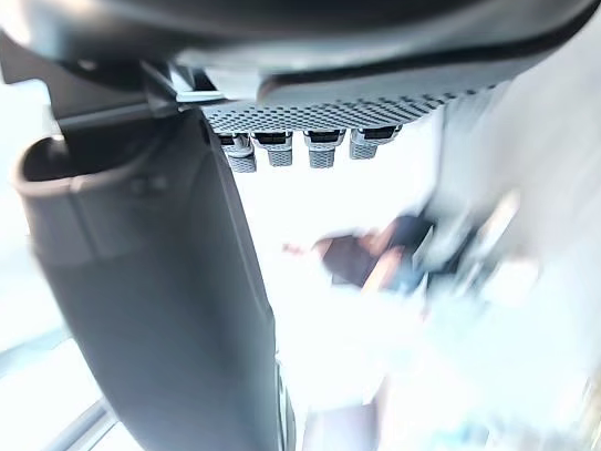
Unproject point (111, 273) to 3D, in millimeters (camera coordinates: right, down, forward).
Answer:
(-27, 7, 48)

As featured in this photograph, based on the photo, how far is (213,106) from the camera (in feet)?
0.246

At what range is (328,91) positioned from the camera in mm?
65

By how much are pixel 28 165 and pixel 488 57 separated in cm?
6.5

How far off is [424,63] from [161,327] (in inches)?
2.35

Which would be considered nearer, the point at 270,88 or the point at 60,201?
the point at 60,201

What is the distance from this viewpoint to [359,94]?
0.221 feet

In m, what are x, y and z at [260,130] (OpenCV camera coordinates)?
(-0.011, -0.026, 0.091)

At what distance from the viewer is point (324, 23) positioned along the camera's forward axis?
0.046 metres

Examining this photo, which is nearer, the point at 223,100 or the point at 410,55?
the point at 410,55

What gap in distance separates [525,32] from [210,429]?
0.086m

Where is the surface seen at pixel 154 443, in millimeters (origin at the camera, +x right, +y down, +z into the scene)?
(-28, 41, 63)

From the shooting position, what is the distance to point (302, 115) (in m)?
0.079

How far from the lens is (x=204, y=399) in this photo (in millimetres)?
63

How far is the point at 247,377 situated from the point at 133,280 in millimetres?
30

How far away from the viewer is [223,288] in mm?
56

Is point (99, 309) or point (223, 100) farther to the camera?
point (223, 100)

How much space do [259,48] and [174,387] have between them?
0.059 m

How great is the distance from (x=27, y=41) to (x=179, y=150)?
0.023 m

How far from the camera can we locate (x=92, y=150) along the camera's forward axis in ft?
0.147

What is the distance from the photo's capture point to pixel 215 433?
6.7cm
